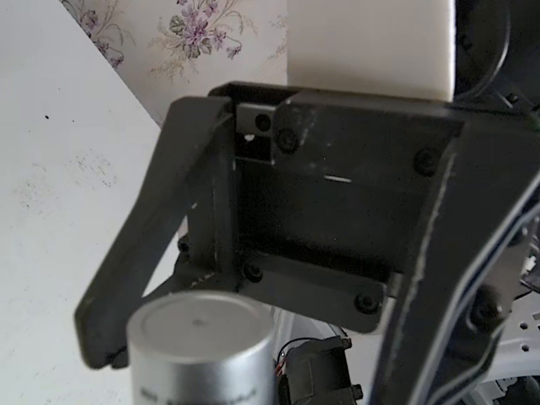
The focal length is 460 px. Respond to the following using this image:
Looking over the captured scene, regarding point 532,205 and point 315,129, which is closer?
point 532,205

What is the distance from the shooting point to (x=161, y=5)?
66.8cm

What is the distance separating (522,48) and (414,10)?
9.4 centimetres

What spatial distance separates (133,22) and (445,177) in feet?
2.189

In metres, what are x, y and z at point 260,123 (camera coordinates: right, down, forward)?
(-0.004, -0.022, 0.144)

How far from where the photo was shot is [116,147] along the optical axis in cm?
56.6

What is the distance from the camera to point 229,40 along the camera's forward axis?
0.676 meters

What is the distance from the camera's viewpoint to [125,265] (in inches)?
4.10

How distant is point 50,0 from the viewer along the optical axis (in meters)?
0.595

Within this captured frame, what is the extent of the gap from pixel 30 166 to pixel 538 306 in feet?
1.587

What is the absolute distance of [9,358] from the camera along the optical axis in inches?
13.17

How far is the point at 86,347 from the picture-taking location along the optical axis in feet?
0.319

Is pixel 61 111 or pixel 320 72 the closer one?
pixel 320 72

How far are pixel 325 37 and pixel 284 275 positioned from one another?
6.8 cm

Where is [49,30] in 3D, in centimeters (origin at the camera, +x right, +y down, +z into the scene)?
(-27.4, -19.7, 56.5)

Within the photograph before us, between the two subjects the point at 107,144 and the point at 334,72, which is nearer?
the point at 334,72

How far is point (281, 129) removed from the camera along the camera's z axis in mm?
138

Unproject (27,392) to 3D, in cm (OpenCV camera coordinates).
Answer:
(-18.9, 13.9, 33.5)

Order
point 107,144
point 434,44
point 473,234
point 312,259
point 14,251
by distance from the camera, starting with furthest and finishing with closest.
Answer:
point 107,144, point 14,251, point 312,259, point 434,44, point 473,234

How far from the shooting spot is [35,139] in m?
0.463

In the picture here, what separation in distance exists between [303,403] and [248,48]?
0.455 m

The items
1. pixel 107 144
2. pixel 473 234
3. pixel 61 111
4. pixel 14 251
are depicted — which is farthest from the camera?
pixel 107 144
